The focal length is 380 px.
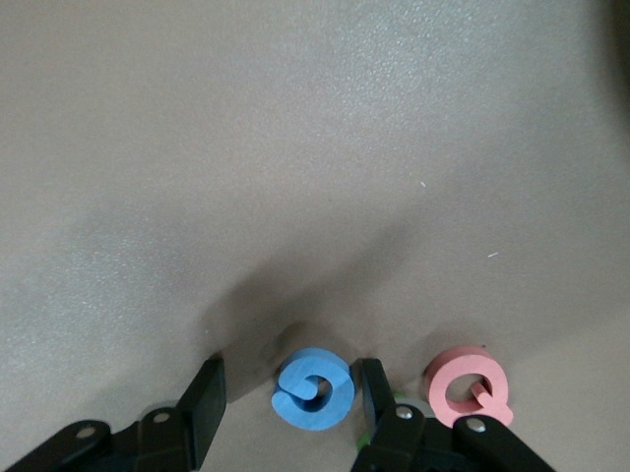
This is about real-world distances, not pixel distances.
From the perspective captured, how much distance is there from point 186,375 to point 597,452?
0.590 feet

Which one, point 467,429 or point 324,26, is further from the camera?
point 324,26

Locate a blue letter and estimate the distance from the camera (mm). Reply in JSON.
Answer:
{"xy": [313, 388], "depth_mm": 147}

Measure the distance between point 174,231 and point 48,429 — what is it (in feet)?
0.329

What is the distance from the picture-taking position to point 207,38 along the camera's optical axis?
0.133 metres

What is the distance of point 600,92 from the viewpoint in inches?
5.51

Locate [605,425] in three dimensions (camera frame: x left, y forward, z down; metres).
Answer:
(-0.125, 0.163, 0.081)

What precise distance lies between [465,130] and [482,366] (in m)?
0.092

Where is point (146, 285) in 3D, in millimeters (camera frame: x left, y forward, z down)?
(66, 147, 19)

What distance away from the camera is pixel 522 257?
0.150m

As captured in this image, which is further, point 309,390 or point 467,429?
point 309,390

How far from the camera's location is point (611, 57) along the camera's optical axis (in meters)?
0.138

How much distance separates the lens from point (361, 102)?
138 mm

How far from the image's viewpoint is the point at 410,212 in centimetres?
14.6

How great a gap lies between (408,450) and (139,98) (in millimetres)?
140

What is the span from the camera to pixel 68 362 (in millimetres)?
152

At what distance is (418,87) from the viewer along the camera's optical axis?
0.138 metres
